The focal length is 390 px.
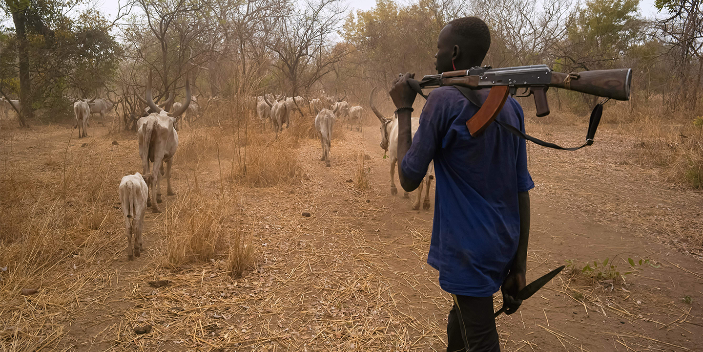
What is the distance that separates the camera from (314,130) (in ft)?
43.5

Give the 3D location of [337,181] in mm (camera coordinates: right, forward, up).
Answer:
(-281, 7840, -104)

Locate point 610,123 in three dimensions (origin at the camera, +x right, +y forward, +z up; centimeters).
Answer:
(900, 1348, 182)

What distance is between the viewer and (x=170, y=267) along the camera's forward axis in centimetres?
395

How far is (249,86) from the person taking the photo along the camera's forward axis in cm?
627

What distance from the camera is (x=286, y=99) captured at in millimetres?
11555

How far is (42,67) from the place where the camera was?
1359 cm

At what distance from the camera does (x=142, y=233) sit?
14.6 ft

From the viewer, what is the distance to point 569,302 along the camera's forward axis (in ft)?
11.5

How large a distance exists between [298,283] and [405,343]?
4.27 feet

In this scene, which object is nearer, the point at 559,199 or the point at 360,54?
the point at 559,199

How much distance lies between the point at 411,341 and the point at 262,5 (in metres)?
17.3

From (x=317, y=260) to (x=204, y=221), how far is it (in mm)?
1291

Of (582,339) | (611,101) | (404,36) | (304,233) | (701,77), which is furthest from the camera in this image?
(404,36)

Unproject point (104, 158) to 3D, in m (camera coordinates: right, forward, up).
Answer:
(-5.12, 8.03, 0.36)

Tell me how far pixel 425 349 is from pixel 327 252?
1.90 meters

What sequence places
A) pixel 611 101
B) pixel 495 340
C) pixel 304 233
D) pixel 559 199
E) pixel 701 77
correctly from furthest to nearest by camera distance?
1. pixel 611 101
2. pixel 701 77
3. pixel 559 199
4. pixel 304 233
5. pixel 495 340

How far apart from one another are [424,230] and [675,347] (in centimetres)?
283

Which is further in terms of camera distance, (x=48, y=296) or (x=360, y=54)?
(x=360, y=54)

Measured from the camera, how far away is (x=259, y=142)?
8234 mm

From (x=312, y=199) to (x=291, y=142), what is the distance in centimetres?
431

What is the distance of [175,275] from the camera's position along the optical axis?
385cm

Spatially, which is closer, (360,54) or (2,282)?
(2,282)
